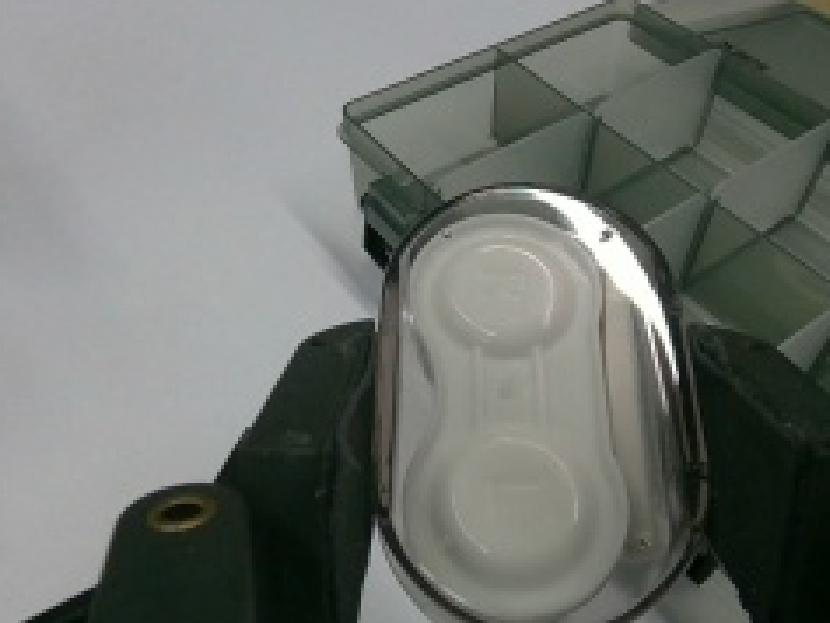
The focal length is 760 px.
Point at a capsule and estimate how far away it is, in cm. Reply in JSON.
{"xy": [534, 421], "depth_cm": 7.9}
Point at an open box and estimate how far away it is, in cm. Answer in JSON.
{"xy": [796, 218], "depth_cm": 26.9}
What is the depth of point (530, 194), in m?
0.091
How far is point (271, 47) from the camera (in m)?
0.336
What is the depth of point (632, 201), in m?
0.244
